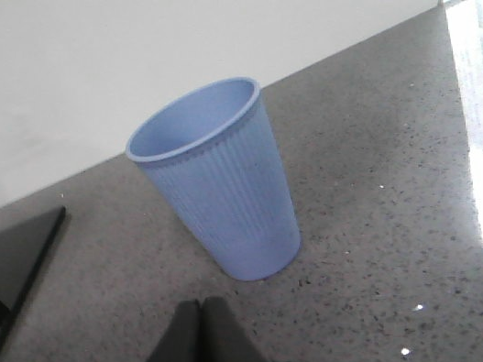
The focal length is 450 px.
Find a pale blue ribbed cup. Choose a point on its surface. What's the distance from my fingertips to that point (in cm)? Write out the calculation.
Where the fingertips would meet: pixel (208, 332), depth ≈ 11.7 cm
Pale blue ribbed cup: pixel (207, 148), depth ≈ 21.7 cm
Forward = object depth - fingertip depth = 21.7 - 11.7 = 10.0 cm
Right of the fingertips ≈ 0.0 cm
Down from the fingertips ≈ -6.2 cm
Total distance = √(forward² + right² + down²) = √(10.0² + 0.0² + (-6.2)²) = 11.8 cm
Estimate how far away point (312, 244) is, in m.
0.285
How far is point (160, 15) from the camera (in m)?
0.509
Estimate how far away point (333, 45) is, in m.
0.526
